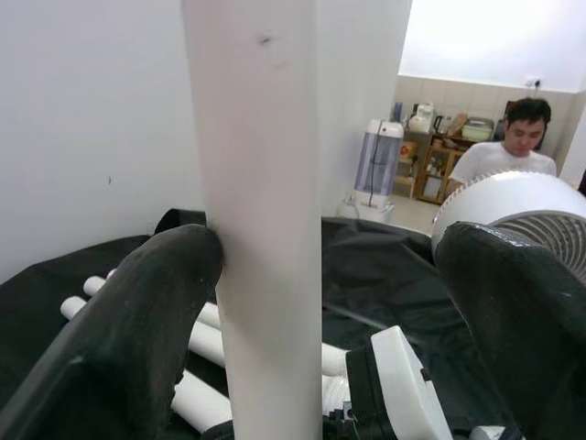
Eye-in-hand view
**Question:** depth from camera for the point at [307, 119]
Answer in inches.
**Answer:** 3.5

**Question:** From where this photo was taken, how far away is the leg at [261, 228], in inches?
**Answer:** 3.6

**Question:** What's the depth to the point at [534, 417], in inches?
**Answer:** 2.5

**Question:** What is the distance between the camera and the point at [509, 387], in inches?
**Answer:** 2.8

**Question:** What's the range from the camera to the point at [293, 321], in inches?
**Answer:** 4.0

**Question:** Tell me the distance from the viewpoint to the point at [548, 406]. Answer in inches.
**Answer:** 2.4

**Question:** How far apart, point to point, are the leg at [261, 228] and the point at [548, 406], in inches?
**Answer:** 2.6

